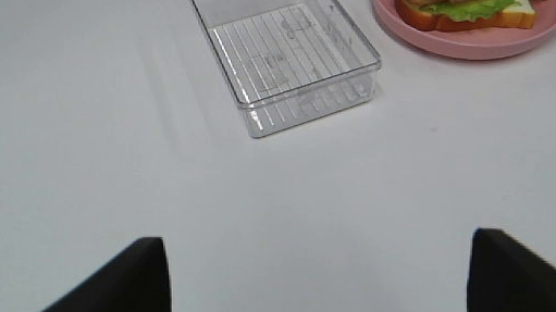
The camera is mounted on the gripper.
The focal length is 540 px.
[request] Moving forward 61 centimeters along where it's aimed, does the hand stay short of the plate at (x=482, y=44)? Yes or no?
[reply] no
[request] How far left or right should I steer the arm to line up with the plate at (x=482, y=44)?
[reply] right 16.6 centimeters
